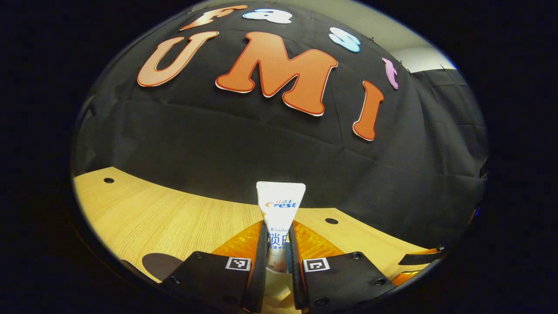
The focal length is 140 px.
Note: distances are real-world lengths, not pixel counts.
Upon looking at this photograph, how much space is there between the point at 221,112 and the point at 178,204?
14.36 inches

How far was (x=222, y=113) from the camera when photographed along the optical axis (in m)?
0.39

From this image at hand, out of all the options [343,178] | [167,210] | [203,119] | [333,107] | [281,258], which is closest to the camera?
[281,258]

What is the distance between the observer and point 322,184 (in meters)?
0.57

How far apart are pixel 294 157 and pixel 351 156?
0.28 m

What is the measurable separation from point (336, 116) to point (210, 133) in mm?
463

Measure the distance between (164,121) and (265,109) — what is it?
354mm

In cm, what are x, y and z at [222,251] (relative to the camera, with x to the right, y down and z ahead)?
(-4.1, 7.3, 7.3)

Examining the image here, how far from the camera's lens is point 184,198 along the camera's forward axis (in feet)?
1.30

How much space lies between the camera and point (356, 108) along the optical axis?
0.51 m

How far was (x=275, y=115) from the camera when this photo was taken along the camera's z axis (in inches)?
17.20

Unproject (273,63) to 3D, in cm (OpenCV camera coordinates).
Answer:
(-2.2, -37.9, 37.1)

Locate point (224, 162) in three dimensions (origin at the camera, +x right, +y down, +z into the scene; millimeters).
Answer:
(-182, 8, 435)

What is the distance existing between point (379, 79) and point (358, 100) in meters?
0.31

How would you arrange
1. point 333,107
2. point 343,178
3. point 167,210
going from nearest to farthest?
point 167,210
point 333,107
point 343,178

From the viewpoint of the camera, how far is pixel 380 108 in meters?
0.56

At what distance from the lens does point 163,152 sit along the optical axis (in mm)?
356

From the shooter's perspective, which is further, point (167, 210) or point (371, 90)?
point (371, 90)

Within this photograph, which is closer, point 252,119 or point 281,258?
point 281,258

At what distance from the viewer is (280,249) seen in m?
0.10

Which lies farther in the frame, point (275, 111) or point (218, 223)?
point (275, 111)

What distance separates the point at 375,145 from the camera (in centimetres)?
61.0

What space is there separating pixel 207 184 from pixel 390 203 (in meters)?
0.99
